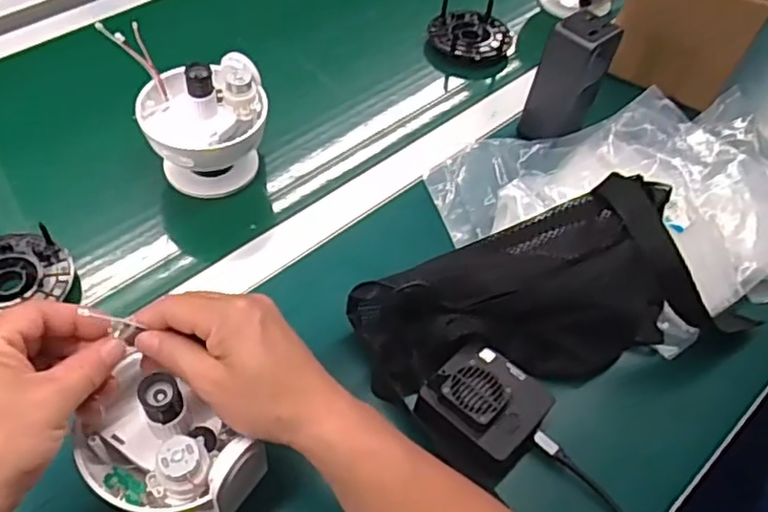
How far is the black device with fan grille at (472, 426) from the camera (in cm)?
48.4
